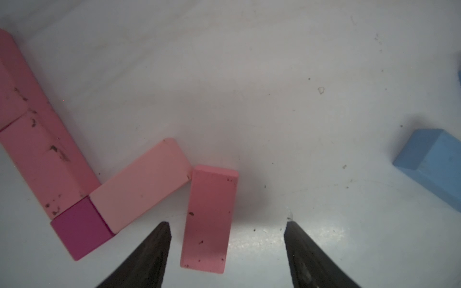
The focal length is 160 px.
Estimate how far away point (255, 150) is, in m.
0.112
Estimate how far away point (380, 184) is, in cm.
11.2
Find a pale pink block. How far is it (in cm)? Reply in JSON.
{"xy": [142, 184], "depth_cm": 10.1}
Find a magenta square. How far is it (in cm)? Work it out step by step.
Pixel: (82, 227)
Opposite edges: (68, 208), (95, 248)
Span in pixels = sqrt((95 - 68)**2 + (248 - 208)**2) = 48 px
True span ~ 2.9 cm
Distance from the camera = focal length * true span / span in pixels = 160 * 2.9 / 48 = 9.7 cm
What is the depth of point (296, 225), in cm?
8.9
